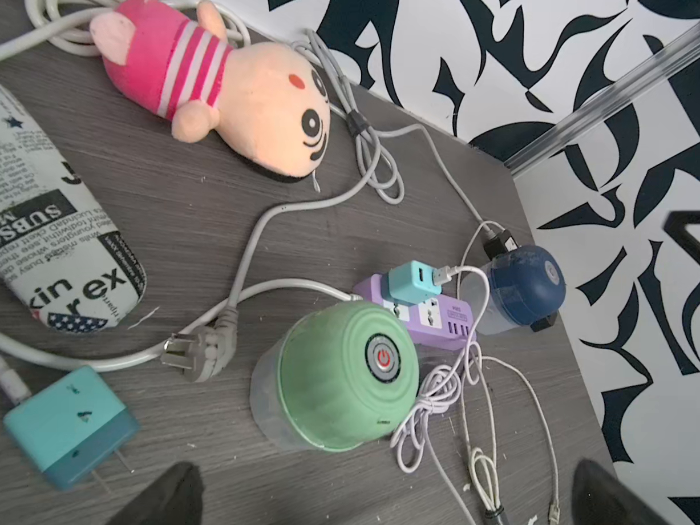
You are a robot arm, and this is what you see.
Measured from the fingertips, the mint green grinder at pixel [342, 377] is 12 centimeters away.
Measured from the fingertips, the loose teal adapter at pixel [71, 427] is 18 centimeters away.
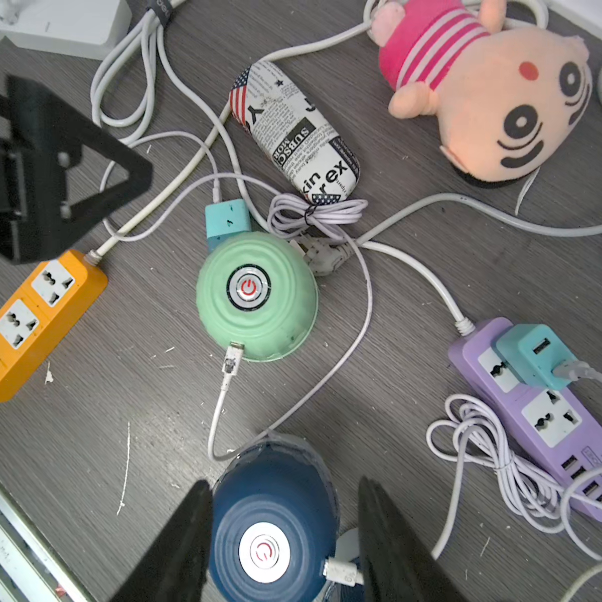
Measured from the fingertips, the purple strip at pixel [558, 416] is 27 centimeters away.
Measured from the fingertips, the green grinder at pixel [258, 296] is 13 centimeters away.
